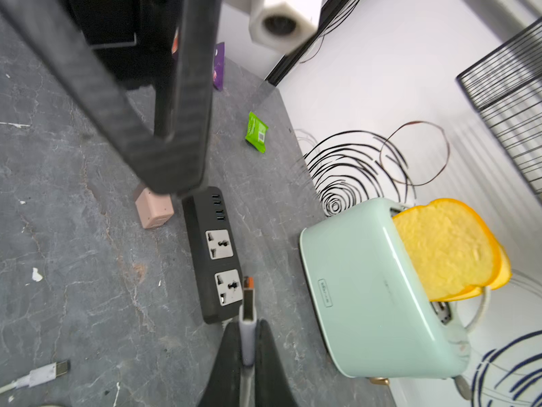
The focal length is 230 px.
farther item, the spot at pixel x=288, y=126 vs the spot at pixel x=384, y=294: the spot at pixel x=288, y=126
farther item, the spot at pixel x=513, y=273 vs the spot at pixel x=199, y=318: the spot at pixel x=513, y=273
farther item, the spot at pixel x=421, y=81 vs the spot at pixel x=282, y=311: the spot at pixel x=421, y=81
